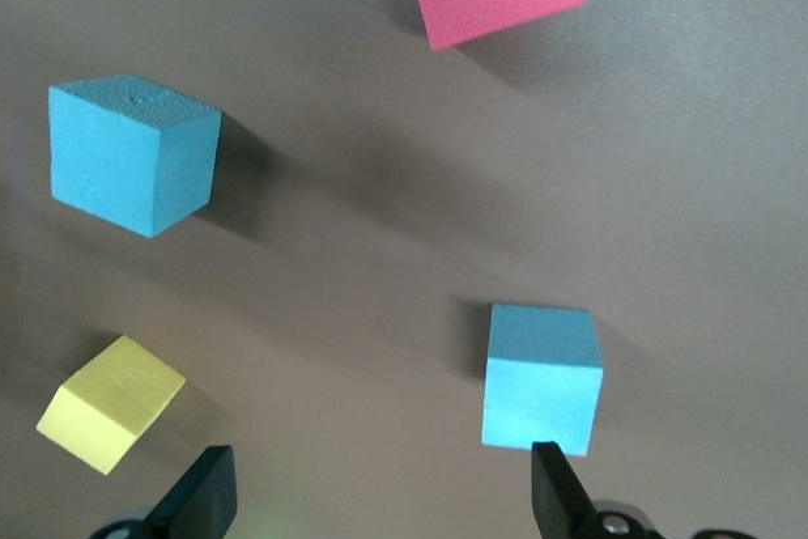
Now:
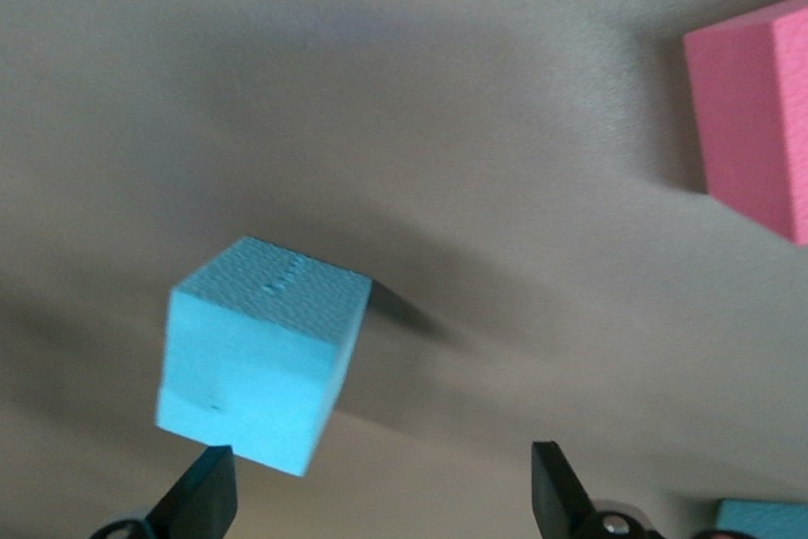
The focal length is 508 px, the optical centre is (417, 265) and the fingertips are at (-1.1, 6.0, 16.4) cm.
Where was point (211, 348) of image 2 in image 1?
[79, 132]
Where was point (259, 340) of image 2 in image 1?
[110, 126]
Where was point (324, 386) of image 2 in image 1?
[158, 162]
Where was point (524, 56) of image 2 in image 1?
out of view
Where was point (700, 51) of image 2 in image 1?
out of view
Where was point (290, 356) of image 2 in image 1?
[132, 138]
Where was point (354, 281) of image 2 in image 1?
[204, 108]
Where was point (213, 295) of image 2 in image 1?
[79, 93]
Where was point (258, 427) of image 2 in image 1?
[118, 195]
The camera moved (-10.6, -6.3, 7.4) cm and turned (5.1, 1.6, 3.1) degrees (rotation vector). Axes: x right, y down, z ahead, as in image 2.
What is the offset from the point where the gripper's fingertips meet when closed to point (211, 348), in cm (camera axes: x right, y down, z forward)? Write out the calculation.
In image 1: (79, 132)
Lens distortion: small
Corrected for the turn = (79, 132) rotated by (-5.1, -1.6, -3.1) degrees = (59, 196)
Parallax in x = 59 - 211 = -152 px
Pixels from centre = 59 - 417 = -358 px
Depth = (focal length * move right - pixels from centre * move ahead) / parallax = (508 * (-10.6) - (-358) * 7.4) / (-152) = (-5384.8 - (-2649.2)) / (-152) = -2735.6 / (-152) = 18.0 cm
Right of the camera = (x - centre x) * depth / focal length = (211 - 417) * 18.0 / 508 = -7.3 cm
Down from the camera = (y - centre y) * depth / focal length = (348 - 265) * 18.0 / 508 = 2.9 cm
From the fingertips = (right, down, depth) - fingertips = (-7.3, 2.9, 18.0) - (-1.1, 6.0, 16.4) = (-6.2, -3.1, 1.6) cm
Is that point where the fingertips would close? no
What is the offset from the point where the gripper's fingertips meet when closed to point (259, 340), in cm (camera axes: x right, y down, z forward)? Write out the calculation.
In image 1: (110, 126)
Lens distortion: small
Corrected for the turn = (110, 126) rotated by (-5.1, -1.6, -3.1) degrees = (90, 189)
Parallax in x = 90 - 259 = -169 px
Pixels from centre = 90 - 417 = -327 px
Depth = (focal length * move right - pixels from centre * move ahead) / parallax = (508 * (-10.6) - (-327) * 7.4) / (-169) = (-5384.8 - (-2419.8)) / (-169) = -2965 / (-169) = 17.5 cm
Right of the camera = (x - centre x) * depth / focal length = (259 - 417) * 17.5 / 508 = -5.4 cm
Down from the camera = (y - centre y) * depth / focal length = (340 - 265) * 17.5 / 508 = 2.6 cm
From the fingertips = (right, down, depth) - fingertips = (-5.4, 2.6, 17.5) - (-1.1, 6.0, 16.4) = (-4.3, -3.4, 1.1) cm
Is that point where the fingertips would close? no
